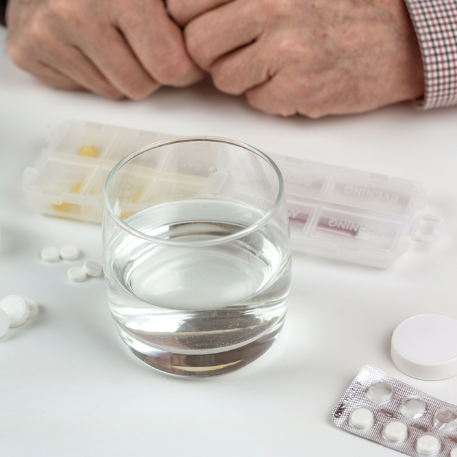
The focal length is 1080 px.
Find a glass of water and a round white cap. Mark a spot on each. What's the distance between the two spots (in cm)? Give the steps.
Glass of water: at (197, 253), depth: about 44.6 cm
Round white cap: at (431, 347), depth: about 44.9 cm
Gap in the image plane: about 10.5 cm
Depth gap = 44.9 - 44.6 = 0.3 cm
Total distance = sqrt(gap in the image plane^2 + depth gap^2) = sqrt(10.5^2 + 0.3^2) = 10.5 cm
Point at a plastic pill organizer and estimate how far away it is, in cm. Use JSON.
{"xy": [310, 192], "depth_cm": 52.5}
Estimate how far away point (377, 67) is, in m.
0.571
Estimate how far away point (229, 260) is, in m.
0.439
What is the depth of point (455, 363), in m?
0.442
